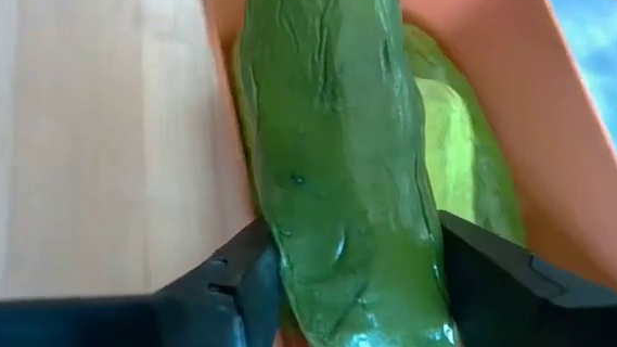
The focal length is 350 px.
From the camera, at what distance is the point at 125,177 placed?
0.512 ft

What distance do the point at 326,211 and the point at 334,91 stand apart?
2.8 centimetres

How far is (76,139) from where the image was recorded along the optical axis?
0.15 meters

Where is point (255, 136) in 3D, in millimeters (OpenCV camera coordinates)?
(-13, -9, 87)

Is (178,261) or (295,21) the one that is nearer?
(295,21)

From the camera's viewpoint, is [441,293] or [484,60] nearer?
[441,293]

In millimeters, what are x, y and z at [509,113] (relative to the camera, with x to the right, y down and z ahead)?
(102, -31, 174)

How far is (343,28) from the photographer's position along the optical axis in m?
0.08

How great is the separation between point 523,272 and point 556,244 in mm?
120

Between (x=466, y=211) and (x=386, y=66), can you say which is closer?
(x=386, y=66)

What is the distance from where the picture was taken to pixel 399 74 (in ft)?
0.27

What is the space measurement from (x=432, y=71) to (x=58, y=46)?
0.576 feet

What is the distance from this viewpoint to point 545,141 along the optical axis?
15.9 centimetres

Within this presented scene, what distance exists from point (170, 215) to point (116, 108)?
55 millimetres

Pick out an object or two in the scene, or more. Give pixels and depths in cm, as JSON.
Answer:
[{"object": "green cucumber", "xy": [334, 161], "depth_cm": 8.1}]

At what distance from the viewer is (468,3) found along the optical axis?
18.9cm

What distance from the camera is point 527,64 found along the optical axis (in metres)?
0.17

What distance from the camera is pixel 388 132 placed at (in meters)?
0.08
